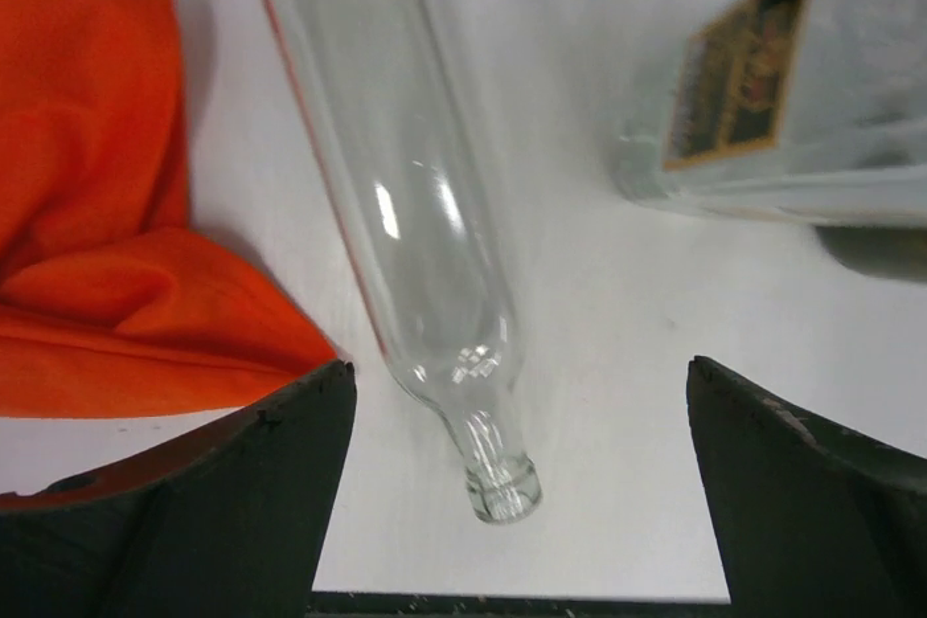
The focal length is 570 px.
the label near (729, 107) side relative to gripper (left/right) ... right
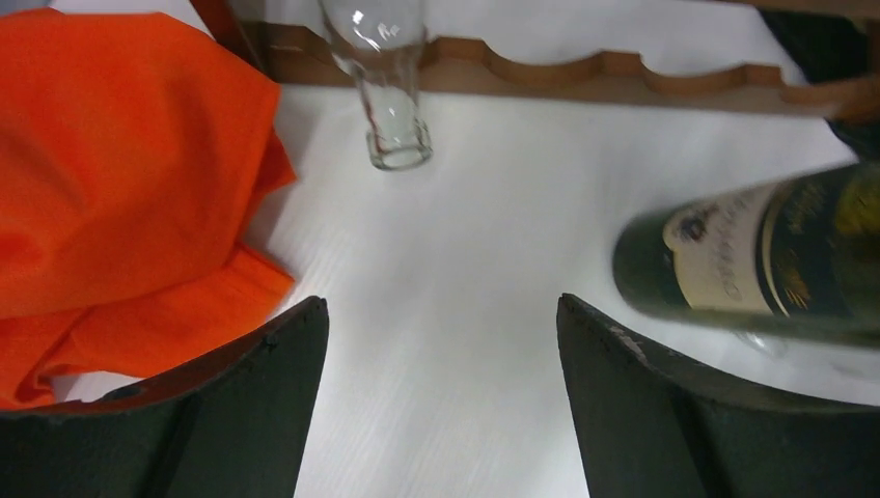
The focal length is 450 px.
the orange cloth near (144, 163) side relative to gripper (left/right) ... left
